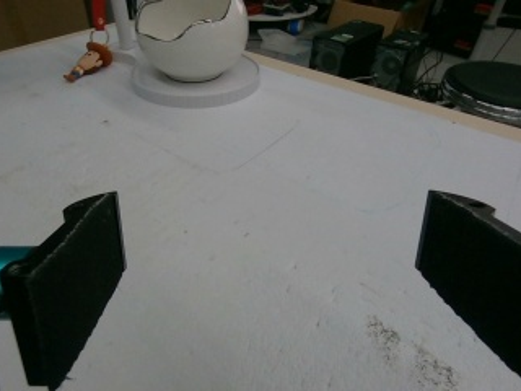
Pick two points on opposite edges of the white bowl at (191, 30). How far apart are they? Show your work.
Actual size ≈ 12.3 cm
Edge pixels: (137, 40), (246, 40)
Size in the image = 246 − 137 = 109 px
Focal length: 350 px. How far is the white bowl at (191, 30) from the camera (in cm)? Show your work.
Distance from the camera = focal length × actual size / size in the image = 350 × 12.3 / 109 = 39.5 cm
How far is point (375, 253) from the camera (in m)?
0.24
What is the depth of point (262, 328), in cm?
20.0
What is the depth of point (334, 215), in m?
0.27
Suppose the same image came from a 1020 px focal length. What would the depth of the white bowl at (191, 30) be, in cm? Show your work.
Distance from the camera = focal length × actual size / size in the image = 1020 × 12.3 / 109 = 115.1 cm
